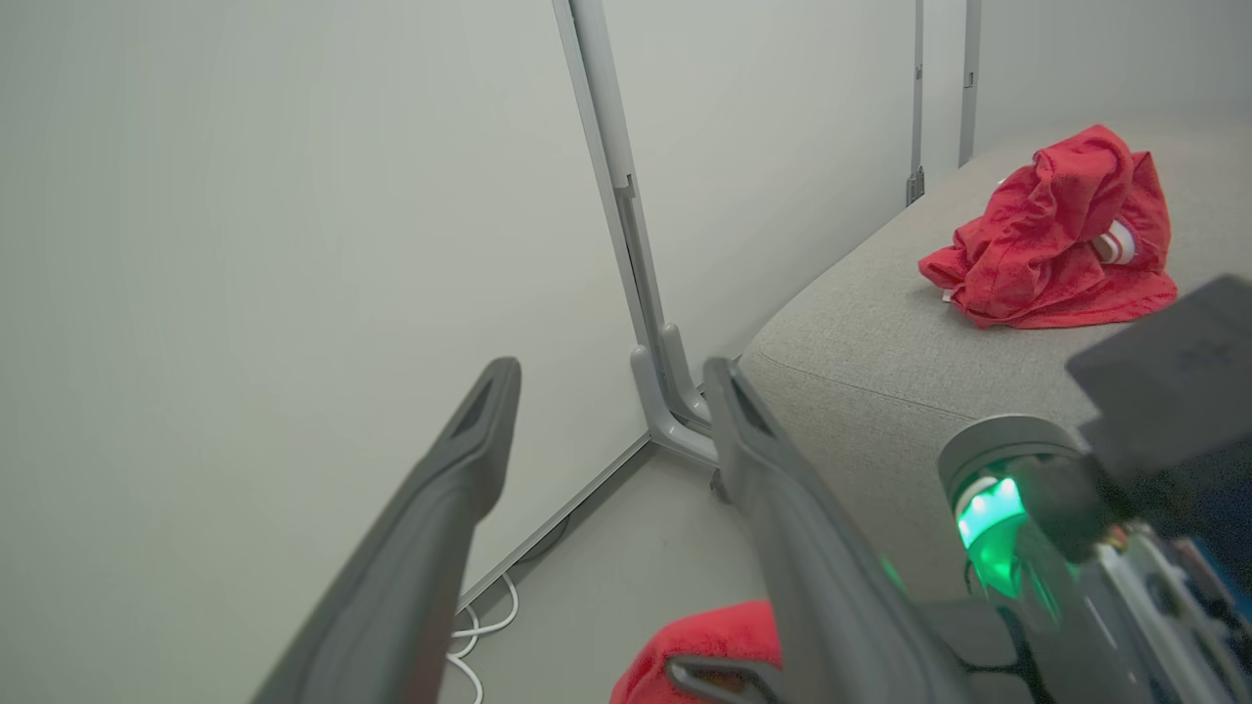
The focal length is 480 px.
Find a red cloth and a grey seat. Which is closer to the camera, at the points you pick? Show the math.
Red cloth: at (1023, 275), depth ~ 37.6 cm
Grey seat: at (875, 370), depth ~ 43.6 cm
Comparison: 37.6 < 43.6
Closer: red cloth
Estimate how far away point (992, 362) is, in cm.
38.6
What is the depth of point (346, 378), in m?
0.497
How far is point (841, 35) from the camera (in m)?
1.017
